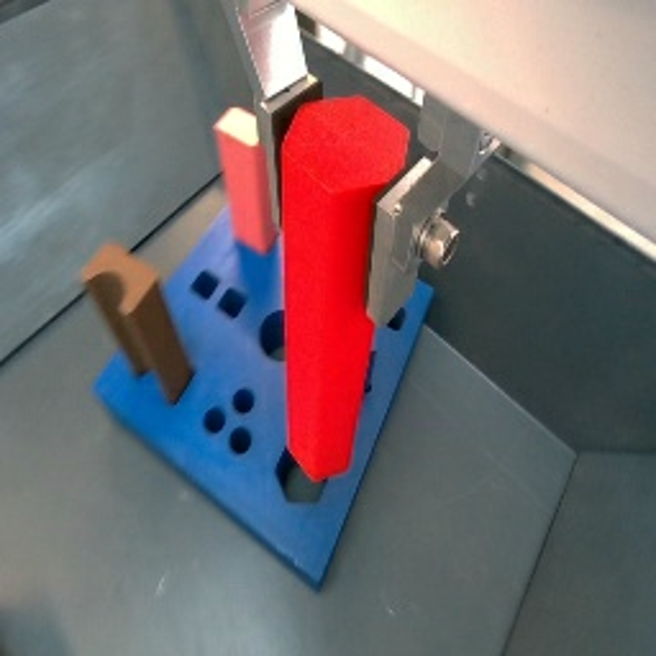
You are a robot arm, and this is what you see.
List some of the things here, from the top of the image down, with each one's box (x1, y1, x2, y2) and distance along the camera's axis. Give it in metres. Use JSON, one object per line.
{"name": "pink rectangular block", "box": [213, 108, 277, 254], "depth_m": 0.340}
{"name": "blue board with holes", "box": [95, 210, 433, 587], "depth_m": 0.329}
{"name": "brown wooden block", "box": [82, 243, 192, 402], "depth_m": 0.275}

